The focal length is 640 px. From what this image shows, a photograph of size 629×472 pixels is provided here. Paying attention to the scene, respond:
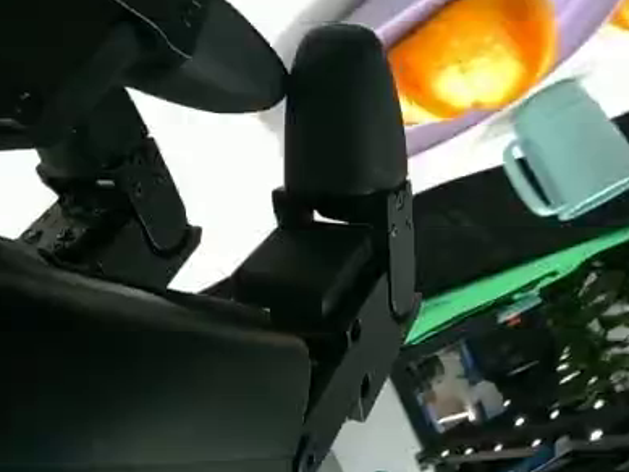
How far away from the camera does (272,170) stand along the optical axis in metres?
0.41

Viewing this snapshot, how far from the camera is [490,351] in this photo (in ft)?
12.37

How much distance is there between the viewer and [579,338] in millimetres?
4062

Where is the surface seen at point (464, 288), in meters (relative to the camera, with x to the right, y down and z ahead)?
(0.231, 0.079, 0.980)

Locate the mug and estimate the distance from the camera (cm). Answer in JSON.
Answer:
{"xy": [579, 157], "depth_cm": 48.2}

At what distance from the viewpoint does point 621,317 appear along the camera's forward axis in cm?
406.2

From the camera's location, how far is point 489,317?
58.19 inches

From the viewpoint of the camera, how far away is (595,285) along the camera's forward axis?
161.62 inches

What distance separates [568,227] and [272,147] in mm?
765

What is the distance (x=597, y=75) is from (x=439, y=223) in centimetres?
48.0

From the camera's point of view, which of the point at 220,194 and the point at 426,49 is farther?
the point at 220,194

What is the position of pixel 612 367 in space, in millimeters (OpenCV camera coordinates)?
(1885, 833, 4055)

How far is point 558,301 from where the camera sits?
161.61 inches

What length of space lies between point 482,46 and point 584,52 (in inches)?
8.98

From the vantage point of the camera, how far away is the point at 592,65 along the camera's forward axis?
498 millimetres

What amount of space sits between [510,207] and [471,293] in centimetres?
15.0
